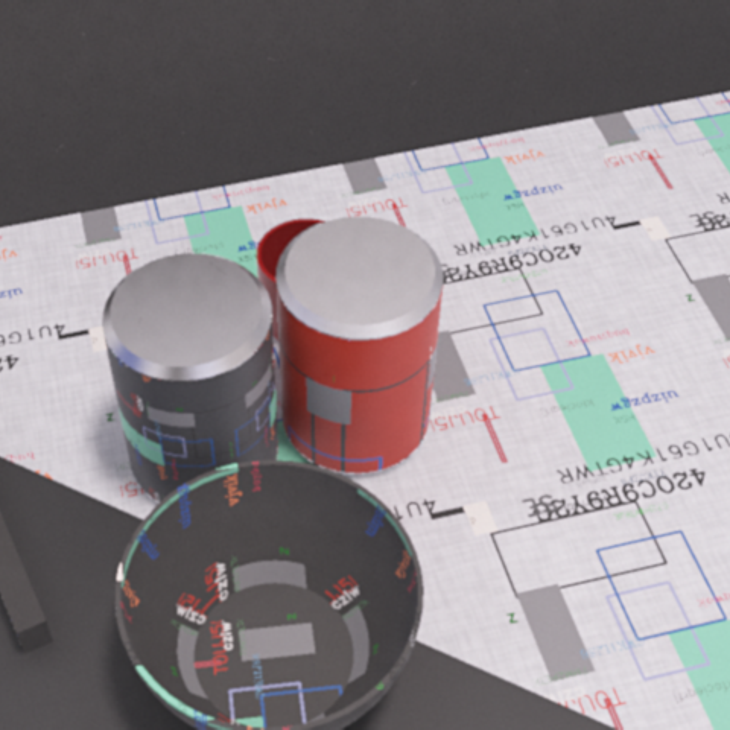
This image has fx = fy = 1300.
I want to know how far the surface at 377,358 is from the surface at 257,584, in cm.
12.0 centimeters

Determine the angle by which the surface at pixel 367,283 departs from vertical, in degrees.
90 degrees

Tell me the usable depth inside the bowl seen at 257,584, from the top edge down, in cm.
5.9 centimeters

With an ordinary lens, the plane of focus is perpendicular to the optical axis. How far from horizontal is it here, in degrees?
39 degrees

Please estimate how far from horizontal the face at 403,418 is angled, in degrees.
90 degrees

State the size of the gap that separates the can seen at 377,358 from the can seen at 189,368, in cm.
0.5 centimeters

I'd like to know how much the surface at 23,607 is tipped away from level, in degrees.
0 degrees

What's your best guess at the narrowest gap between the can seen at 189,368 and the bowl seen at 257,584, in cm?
1.6 centimeters

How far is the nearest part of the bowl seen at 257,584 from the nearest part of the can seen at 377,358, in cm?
3.8 centimeters

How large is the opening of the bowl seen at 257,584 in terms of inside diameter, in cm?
12.1 centimeters

